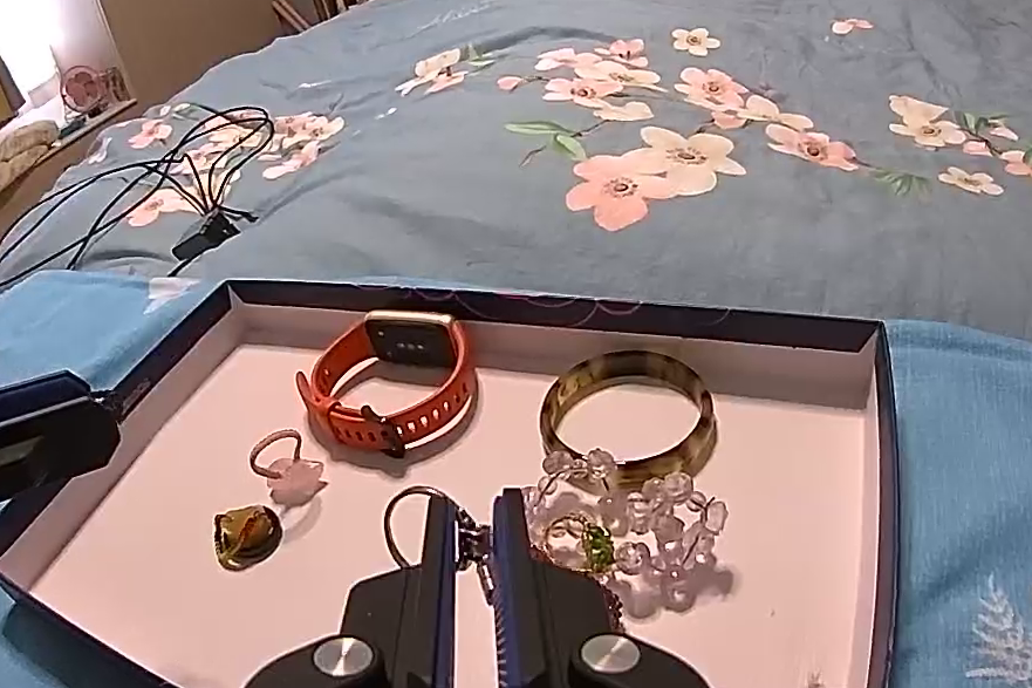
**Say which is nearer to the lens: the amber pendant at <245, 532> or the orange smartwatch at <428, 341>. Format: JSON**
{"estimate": "amber pendant"}

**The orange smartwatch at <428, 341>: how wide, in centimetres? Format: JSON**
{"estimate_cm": 6.7}

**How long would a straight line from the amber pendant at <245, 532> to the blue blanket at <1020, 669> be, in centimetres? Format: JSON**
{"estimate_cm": 25.2}

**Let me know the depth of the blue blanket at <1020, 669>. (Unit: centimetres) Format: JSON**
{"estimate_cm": 13.9}

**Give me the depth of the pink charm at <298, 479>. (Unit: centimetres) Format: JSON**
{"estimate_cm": 25.9}

